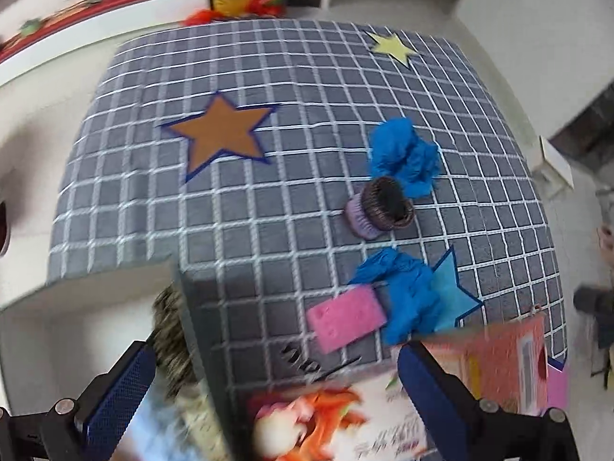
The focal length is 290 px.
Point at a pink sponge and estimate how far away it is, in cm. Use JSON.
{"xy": [347, 317], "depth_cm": 26.9}
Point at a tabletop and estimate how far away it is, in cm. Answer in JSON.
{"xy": [284, 80], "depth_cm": 36.7}
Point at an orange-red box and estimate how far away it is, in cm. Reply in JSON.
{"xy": [496, 364], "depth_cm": 13.8}
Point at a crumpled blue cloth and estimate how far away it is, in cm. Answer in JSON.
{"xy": [409, 298], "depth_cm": 24.7}
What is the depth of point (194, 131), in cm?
33.7
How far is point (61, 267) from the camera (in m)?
0.28
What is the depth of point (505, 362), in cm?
13.7
